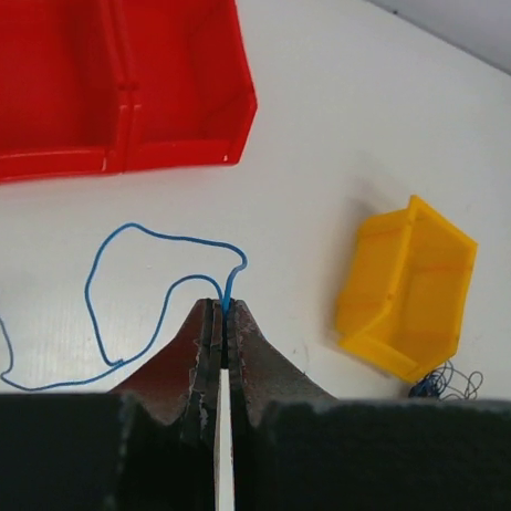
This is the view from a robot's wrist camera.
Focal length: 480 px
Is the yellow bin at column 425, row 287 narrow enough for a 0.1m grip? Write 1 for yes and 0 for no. 0
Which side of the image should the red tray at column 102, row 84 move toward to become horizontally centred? Right
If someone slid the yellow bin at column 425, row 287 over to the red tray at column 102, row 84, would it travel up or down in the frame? Up
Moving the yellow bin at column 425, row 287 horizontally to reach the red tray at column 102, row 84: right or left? Left
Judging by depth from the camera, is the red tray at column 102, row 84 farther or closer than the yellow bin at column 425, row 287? Closer
